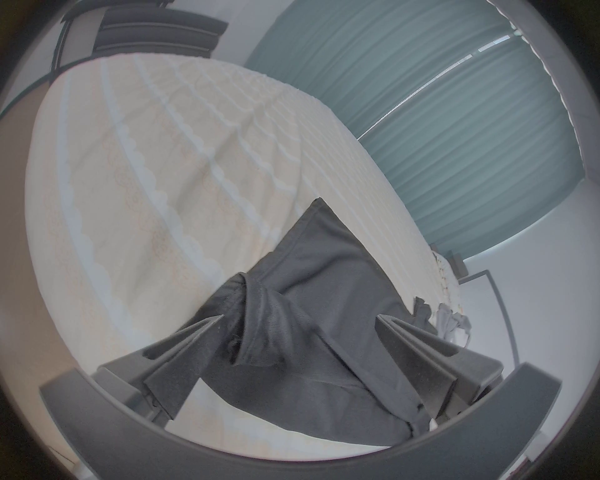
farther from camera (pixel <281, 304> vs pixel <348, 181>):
pixel <348, 181>
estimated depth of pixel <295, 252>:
18.6 cm
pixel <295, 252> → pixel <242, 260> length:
6.1 cm
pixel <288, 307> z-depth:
14.8 cm
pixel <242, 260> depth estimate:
15.0 cm
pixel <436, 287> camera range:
75.7 cm
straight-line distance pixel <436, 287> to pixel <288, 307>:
104.3 cm
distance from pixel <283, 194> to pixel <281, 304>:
14.8 cm
